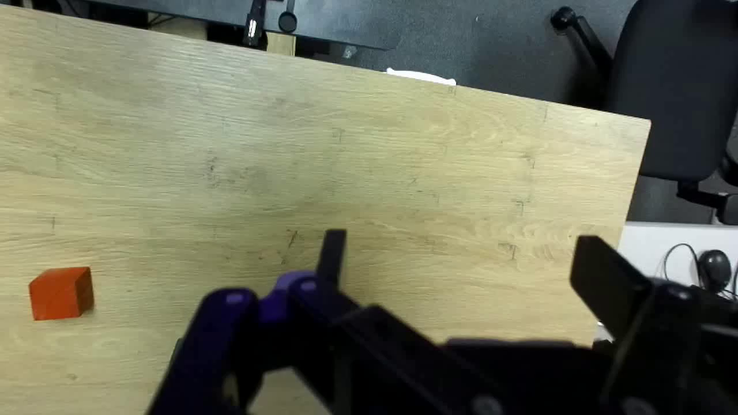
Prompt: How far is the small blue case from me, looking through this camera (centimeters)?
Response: not in frame

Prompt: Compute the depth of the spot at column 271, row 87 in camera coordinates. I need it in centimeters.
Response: 45.0 cm

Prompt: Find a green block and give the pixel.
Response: green block not visible

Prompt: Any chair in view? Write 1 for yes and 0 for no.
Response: 1

